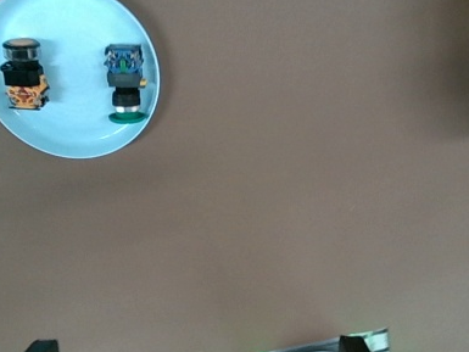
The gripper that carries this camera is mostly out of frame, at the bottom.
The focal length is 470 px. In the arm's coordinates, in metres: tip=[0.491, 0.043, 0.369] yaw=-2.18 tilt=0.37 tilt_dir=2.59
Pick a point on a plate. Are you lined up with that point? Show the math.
Plate: at (71, 122)
Going straight down, the gripper lands at: (211, 70)
Offset right in the picture ≈ -0.157 m
Offset up in the picture ≈ -0.053 m
Picture right, in the arm's axes = (cos(yaw), sin(yaw)) = (cos(-2.18), sin(-2.18)) = (-0.572, -0.820)
Picture up, in the arm's axes = (-sin(yaw), cos(yaw)) = (0.820, -0.572)
Move = offset right · picture right + offset up · picture up = -0.157 · (-0.572, -0.820) + (-0.053) · (0.820, -0.572) = (0.046, 0.159) m
Target = tip + move = (0.491, 0.043) + (0.046, 0.159) = (0.537, 0.202) m
Length of the move = √(0.046² + 0.159²) = 0.166 m
Lined up (within 0.02 m)? 0.166 ≥ 0.02, so no
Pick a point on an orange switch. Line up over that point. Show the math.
Orange switch: at (24, 78)
Going straight down, the gripper lands at: (211, 70)
Offset right in the picture ≈ -0.185 m
Offset up in the picture ≈ 0.006 m
Picture right, in the arm's axes = (cos(yaw), sin(yaw)) = (cos(-2.18), sin(-2.18)) = (-0.572, -0.820)
Picture up, in the arm's axes = (-sin(yaw), cos(yaw)) = (0.820, -0.572)
Move = offset right · picture right + offset up · picture up = -0.185 · (-0.572, -0.820) + 0.006 · (0.820, -0.572) = (0.111, 0.148) m
Target = tip + move = (0.491, 0.043) + (0.111, 0.148) = (0.602, 0.191) m
Length of the move = √(0.111² + 0.148²) = 0.185 m
Already lined up (within 0.02 m)? 0.185 ≥ 0.02, so no
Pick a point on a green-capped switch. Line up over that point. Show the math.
Green-capped switch: at (127, 84)
Going straight down, the gripper lands at: (211, 70)
Offset right in the picture ≈ -0.085 m
Offset up in the picture ≈ -0.004 m
Picture right, in the arm's axes = (cos(yaw), sin(yaw)) = (cos(-2.18), sin(-2.18)) = (-0.572, -0.820)
Picture up, in the arm's axes = (-sin(yaw), cos(yaw)) = (0.820, -0.572)
Move = offset right · picture right + offset up · picture up = -0.085 · (-0.572, -0.820) + (-0.004) · (0.820, -0.572) = (0.045, 0.072) m
Target = tip + move = (0.491, 0.043) + (0.045, 0.072) = (0.536, 0.115) m
Length of the move = √(0.045² + 0.072²) = 0.085 m
Already lined up (within 0.02 m)? 0.085 ≥ 0.02, so no
